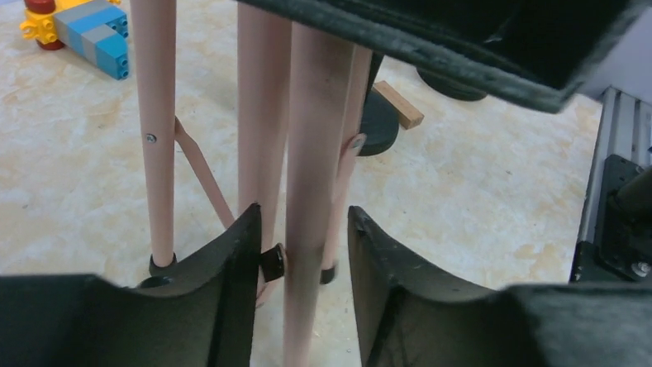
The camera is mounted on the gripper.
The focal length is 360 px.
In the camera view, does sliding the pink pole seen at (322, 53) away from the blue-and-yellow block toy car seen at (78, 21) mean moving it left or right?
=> right
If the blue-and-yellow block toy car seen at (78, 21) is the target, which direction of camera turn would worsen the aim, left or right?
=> right
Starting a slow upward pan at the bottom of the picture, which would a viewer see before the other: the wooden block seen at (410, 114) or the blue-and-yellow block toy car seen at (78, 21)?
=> the wooden block
